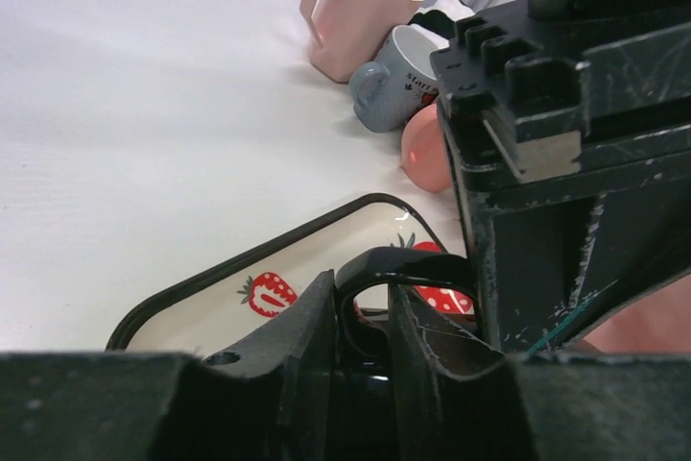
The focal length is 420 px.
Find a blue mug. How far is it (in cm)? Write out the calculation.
Position in the image: (392, 85)
Edge pixels: (362, 122), (432, 42)
Size in pixels = sqrt((432 - 362)^2 + (122 - 42)^2) = 106 px
Physical size ≈ 10.0 cm
Distance = focal length * physical size / size in pixels = 420 * 10.0 / 106 = 39.6 cm
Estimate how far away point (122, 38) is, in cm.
31.1
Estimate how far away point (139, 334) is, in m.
0.212
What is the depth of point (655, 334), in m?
0.345
